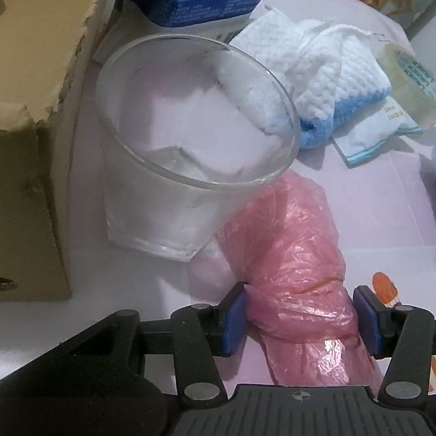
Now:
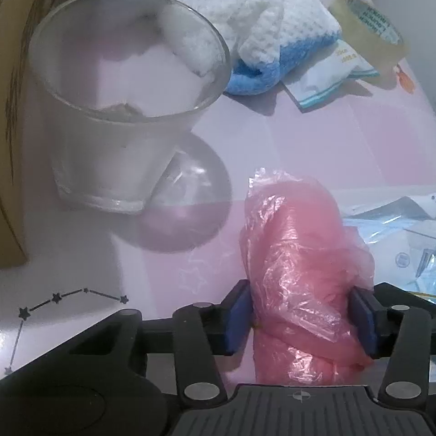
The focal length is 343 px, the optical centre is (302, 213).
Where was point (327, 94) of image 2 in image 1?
[373, 151]
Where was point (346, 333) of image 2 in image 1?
hidden
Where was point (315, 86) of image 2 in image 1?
[363, 142]
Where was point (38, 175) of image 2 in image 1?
[86, 209]
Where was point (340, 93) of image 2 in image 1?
[385, 149]
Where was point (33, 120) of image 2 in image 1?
[82, 151]
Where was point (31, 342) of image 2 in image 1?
hidden
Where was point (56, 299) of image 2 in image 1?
hidden
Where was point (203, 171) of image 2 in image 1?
hidden
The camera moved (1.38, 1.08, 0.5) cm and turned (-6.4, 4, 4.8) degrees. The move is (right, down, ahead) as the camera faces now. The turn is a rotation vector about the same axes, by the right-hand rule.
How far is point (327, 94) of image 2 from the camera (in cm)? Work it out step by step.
Match in image 1: (373, 151)
Lens distortion: too large to triangulate
Estimated depth ≈ 26.5 cm
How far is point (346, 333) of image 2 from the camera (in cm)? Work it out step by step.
Match in image 1: hidden, so can't triangulate
Estimated depth ≈ 12.8 cm
